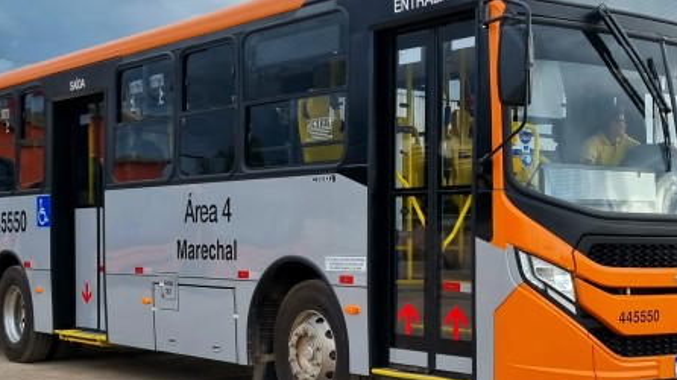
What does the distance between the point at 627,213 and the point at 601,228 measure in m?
0.29

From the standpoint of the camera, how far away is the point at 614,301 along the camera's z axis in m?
6.83

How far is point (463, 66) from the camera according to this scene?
7.34 metres

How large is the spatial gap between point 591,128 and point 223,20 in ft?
12.4

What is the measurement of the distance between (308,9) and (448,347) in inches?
116

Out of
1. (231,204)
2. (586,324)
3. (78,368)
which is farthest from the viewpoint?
(78,368)

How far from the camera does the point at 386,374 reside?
765cm

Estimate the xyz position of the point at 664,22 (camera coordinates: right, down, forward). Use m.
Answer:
(2.22, -1.14, 7.65)

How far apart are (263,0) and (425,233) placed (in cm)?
280

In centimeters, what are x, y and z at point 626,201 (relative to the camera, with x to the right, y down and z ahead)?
(181, 7, 708)

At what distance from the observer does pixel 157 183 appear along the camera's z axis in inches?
412

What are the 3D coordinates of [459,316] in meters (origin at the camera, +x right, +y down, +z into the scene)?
(0.78, 0.82, 7.24)

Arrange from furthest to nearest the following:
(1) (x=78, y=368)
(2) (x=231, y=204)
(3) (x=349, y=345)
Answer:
(1) (x=78, y=368)
(2) (x=231, y=204)
(3) (x=349, y=345)

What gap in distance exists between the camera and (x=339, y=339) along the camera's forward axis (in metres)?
8.15

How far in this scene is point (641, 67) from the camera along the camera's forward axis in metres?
7.38

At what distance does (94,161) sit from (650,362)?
22.2ft

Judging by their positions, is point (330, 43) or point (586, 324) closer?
point (586, 324)

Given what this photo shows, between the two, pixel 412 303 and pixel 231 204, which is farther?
pixel 231 204

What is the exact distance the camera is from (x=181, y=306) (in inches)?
396

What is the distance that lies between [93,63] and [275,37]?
3.31 metres

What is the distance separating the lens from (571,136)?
7025mm

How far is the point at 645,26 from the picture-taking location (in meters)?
7.53
